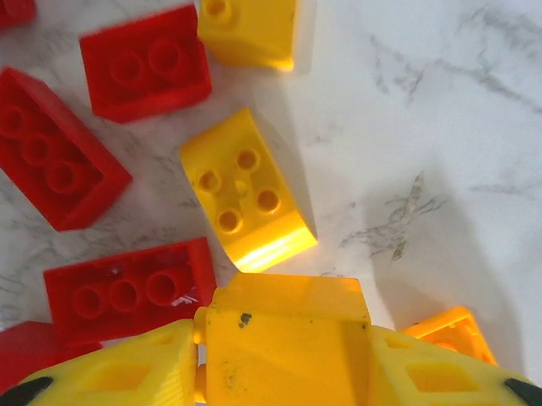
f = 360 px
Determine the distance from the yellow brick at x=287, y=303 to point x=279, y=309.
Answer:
About 0.4 centimeters apart.
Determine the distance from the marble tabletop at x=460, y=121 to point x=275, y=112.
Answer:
About 7.3 centimeters apart.
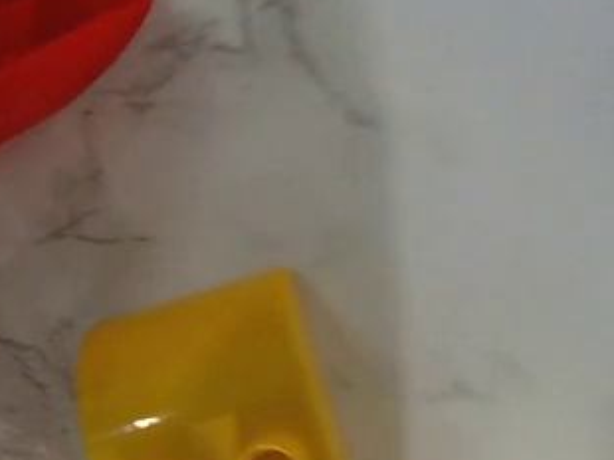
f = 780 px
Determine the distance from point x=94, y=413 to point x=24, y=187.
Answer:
About 4.0 centimeters apart.
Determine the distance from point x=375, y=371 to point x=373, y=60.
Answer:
About 4.7 centimeters apart.
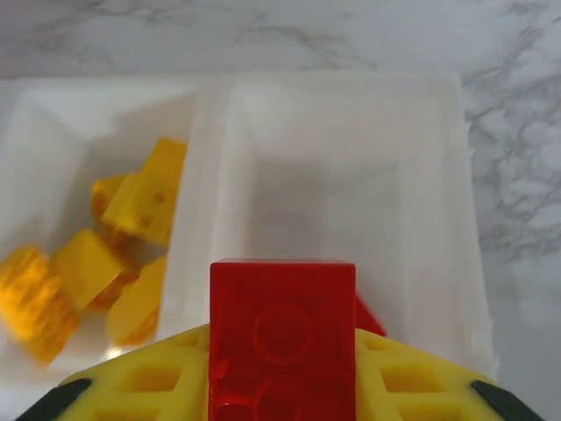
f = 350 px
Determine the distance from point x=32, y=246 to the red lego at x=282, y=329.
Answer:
About 18.4 centimeters apart.
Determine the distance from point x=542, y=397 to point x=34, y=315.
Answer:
About 27.8 centimeters apart.
